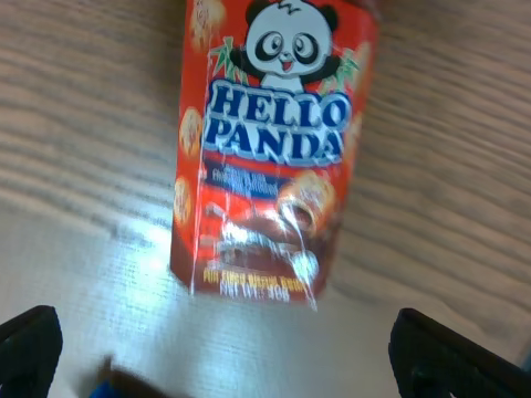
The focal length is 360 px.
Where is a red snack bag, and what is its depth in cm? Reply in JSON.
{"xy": [278, 54], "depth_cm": 12.7}
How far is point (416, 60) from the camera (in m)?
0.169
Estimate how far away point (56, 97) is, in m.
0.174
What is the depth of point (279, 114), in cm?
13.3
